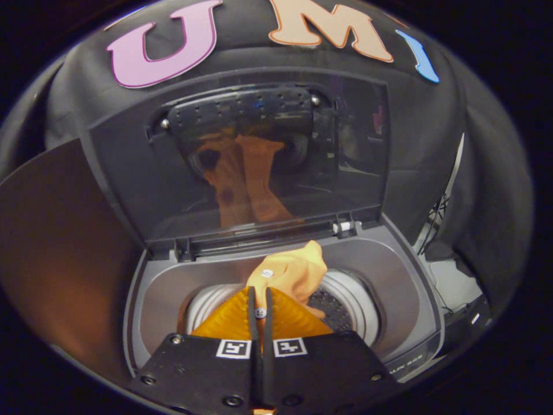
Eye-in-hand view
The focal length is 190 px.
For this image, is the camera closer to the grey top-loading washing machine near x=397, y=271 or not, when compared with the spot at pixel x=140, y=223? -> Yes.
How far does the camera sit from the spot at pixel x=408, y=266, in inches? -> About 6.9 in.
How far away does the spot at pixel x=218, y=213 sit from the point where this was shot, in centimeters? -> I'd say 24.5 cm.
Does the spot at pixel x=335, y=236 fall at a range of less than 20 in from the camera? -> Yes.
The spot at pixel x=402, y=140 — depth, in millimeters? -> That's 469 mm.
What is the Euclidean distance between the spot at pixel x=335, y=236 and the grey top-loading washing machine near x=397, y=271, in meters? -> Around 0.098 m.
